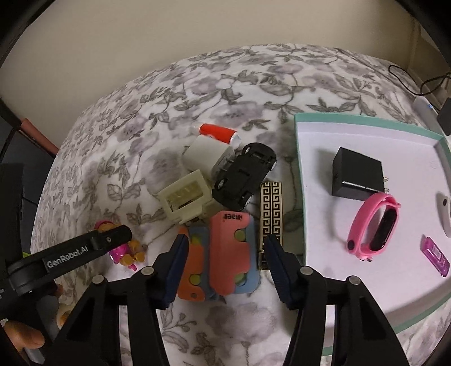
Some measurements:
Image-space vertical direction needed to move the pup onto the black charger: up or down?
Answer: up
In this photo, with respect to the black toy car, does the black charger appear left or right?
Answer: right
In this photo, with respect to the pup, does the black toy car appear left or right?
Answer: right
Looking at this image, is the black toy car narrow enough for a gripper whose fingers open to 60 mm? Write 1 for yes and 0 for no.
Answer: 1
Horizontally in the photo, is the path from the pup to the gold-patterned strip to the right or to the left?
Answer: right
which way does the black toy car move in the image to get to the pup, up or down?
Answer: down
